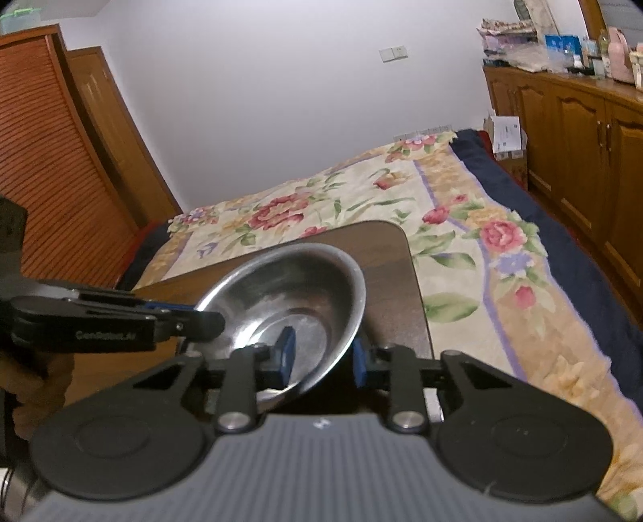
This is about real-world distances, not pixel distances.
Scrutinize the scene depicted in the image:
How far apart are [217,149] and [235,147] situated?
5.91 inches

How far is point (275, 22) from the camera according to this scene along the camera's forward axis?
1.43 m

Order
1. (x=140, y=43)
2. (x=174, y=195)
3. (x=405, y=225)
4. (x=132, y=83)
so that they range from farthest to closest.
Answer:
(x=174, y=195), (x=132, y=83), (x=140, y=43), (x=405, y=225)

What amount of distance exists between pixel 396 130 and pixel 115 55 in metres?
2.32

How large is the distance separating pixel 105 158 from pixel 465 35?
7.291 feet

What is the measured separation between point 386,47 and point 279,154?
1.07 metres

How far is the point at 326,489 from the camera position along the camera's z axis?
39mm

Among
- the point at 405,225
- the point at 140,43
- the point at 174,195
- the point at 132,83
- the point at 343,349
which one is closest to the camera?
the point at 343,349

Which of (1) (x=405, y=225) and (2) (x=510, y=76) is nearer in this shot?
(1) (x=405, y=225)

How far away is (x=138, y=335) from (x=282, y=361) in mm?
96

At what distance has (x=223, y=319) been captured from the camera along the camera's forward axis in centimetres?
18.6

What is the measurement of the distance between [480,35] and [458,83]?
0.42m

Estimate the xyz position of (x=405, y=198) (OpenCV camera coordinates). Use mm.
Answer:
(249, -196, 853)

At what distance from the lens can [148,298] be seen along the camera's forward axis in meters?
0.35

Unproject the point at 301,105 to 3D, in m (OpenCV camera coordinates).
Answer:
(-0.140, -1.060, 1.787)

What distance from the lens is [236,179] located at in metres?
2.15

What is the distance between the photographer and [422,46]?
57.23 inches

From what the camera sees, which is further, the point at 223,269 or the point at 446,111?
the point at 446,111

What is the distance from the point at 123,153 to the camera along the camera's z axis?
1.73 meters

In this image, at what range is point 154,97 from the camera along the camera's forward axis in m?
1.74

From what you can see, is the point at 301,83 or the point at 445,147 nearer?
the point at 445,147

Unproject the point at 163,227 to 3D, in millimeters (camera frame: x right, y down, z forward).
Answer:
(-798, -185, 1337)

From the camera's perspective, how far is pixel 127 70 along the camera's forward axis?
157.7 centimetres
